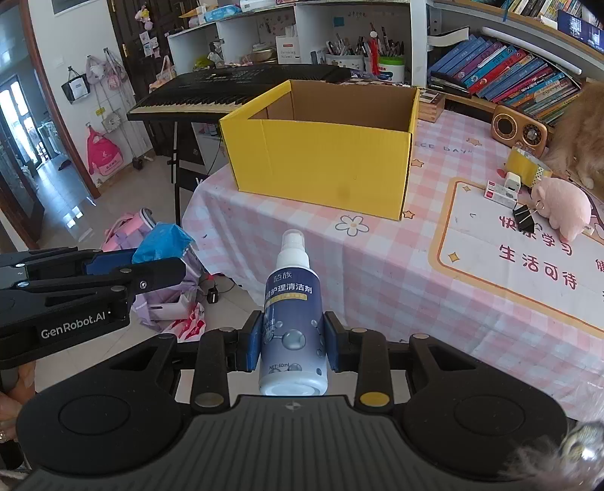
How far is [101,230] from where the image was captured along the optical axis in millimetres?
1749

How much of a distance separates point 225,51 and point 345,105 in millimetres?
873

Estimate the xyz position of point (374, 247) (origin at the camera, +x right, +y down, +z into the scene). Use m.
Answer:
(0.095, -0.003, 0.312)

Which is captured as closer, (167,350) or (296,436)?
(296,436)

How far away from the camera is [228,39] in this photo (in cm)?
94.3

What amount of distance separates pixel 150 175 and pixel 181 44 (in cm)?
131.4

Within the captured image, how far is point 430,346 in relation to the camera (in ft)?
0.260

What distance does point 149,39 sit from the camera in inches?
55.89

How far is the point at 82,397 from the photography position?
1.80 inches

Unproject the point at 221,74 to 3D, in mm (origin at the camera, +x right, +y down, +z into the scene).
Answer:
(-269, -675, 912)

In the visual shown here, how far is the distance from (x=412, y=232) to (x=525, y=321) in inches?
6.90

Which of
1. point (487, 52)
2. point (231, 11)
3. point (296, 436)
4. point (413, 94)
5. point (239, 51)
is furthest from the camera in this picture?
point (239, 51)

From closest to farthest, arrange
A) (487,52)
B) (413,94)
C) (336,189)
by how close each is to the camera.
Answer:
(336,189), (413,94), (487,52)

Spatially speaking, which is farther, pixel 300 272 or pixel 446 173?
pixel 446 173

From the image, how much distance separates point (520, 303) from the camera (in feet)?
0.750

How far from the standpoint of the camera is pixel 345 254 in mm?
331

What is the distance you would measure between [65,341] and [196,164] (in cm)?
221.8

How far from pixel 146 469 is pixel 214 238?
20.17 inches

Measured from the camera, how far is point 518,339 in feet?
0.747

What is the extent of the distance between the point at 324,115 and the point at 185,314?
907mm

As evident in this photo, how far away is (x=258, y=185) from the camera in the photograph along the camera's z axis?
1.283 feet

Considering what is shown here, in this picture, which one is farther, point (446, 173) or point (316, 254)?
point (446, 173)

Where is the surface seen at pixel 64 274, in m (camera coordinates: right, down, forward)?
(-0.154, 0.017, 0.145)
